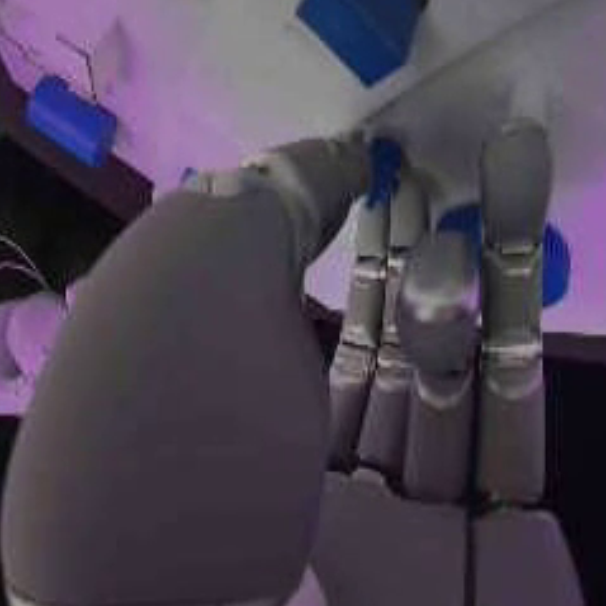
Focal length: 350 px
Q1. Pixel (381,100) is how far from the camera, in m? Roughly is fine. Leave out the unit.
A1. 0.09

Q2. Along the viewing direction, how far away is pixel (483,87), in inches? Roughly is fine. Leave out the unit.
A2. 3

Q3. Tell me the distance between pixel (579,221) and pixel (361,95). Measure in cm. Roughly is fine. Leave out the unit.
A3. 9

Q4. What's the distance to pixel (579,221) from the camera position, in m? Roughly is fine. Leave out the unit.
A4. 0.10

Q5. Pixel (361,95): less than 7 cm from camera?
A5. Nope

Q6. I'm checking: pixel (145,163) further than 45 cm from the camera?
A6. Nope

